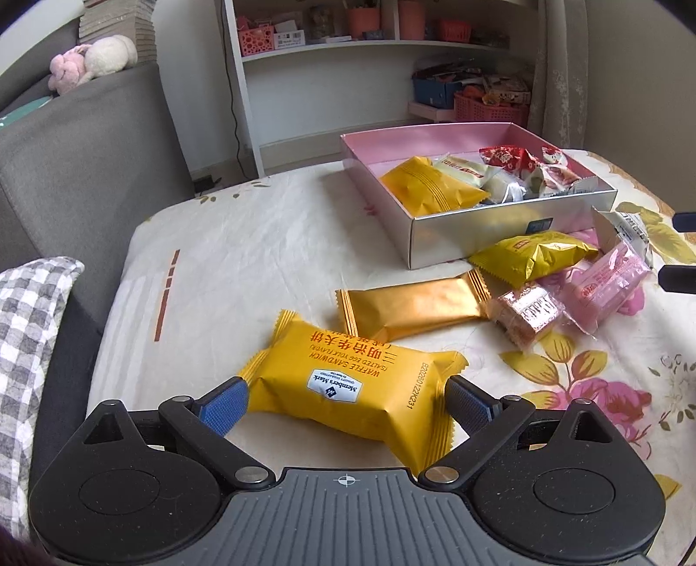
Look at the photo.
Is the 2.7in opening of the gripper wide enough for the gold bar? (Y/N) Y
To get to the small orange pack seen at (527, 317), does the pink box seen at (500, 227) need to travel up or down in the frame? down
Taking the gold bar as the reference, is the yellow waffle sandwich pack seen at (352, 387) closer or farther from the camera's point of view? closer
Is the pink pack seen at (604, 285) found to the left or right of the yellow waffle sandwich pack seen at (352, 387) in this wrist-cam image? right
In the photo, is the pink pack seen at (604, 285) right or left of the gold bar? right
